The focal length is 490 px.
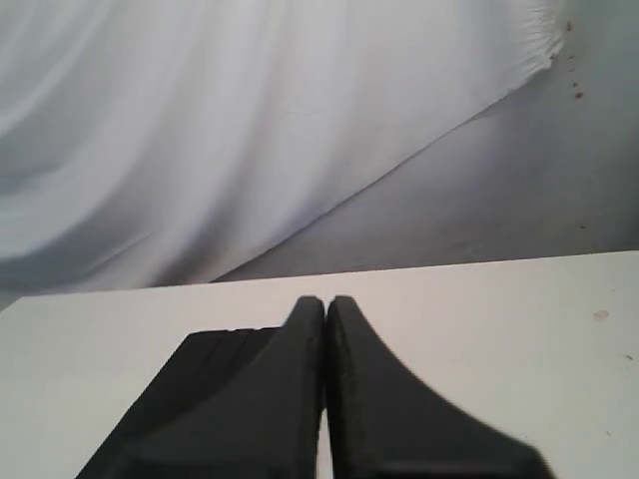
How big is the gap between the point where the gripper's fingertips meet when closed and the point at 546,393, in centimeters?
45.4

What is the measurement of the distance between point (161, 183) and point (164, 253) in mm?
194

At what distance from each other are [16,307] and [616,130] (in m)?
1.238

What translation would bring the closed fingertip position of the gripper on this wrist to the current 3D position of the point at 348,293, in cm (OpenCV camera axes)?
(4.4, 8.1, 63.2)

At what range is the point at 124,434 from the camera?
53.3 cm

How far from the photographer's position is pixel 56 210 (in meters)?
1.210

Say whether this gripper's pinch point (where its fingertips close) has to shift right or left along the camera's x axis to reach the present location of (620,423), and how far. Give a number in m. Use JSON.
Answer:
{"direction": "right", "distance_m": 0.265}

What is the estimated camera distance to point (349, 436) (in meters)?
0.062

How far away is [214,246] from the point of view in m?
1.185

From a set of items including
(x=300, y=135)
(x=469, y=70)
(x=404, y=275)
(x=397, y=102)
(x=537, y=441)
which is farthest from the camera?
(x=300, y=135)

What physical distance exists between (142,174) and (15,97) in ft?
1.029

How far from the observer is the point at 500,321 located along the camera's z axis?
60.0cm

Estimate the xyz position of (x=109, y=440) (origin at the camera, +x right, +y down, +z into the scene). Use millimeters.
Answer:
(-226, 239, 535)

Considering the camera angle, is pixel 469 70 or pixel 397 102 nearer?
pixel 469 70

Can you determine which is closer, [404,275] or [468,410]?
[468,410]

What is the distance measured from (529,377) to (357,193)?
0.565 metres

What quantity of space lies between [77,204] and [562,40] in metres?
1.067

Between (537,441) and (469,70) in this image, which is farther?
(469,70)

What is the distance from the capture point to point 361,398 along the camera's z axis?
0.234ft

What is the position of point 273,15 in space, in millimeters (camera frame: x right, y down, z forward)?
(-81, -358, 871)

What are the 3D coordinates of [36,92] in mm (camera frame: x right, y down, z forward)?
(-609, -274, 1071)

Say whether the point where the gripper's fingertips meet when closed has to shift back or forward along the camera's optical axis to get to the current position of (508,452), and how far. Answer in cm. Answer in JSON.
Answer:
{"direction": "back", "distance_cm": 6.5}

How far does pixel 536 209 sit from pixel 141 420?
76.2cm

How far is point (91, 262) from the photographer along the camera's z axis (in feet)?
4.231

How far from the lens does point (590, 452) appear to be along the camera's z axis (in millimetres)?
423

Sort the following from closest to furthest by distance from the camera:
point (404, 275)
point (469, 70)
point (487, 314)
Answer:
point (487, 314), point (404, 275), point (469, 70)

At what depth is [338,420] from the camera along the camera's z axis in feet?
0.271
